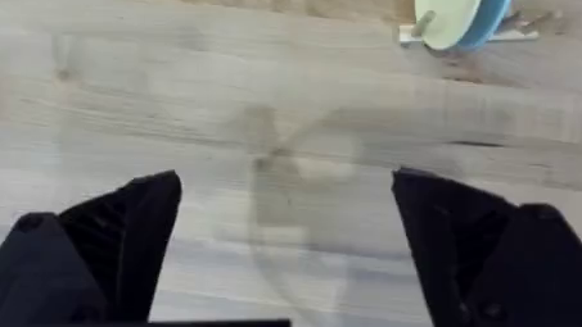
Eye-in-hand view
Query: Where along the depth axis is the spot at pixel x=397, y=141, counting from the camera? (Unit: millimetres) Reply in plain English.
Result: Relative to the camera, the spot at pixel x=397, y=141 sits at a depth of 453 mm.
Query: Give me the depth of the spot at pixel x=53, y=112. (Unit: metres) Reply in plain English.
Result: The distance from the camera to the spot at pixel x=53, y=112 is 0.453 m.
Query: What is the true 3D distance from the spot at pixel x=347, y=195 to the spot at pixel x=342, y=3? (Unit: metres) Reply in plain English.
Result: Measured in 3D, the distance from the spot at pixel x=347, y=195 to the spot at pixel x=342, y=3 is 0.186 m.
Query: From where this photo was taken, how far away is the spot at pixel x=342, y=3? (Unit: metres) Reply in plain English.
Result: The z-distance from the camera to the spot at pixel x=342, y=3 is 0.447 m.
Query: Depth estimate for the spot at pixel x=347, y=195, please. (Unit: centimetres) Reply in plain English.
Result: From the viewpoint of this photo, the spot at pixel x=347, y=195 is 45.6 cm away.
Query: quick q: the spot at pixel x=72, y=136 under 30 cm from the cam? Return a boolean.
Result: false
